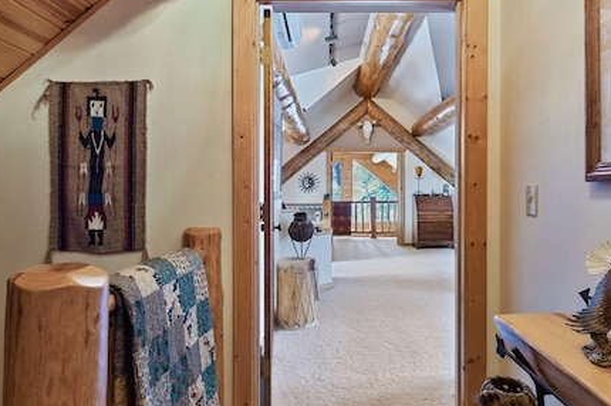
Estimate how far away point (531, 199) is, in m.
1.428
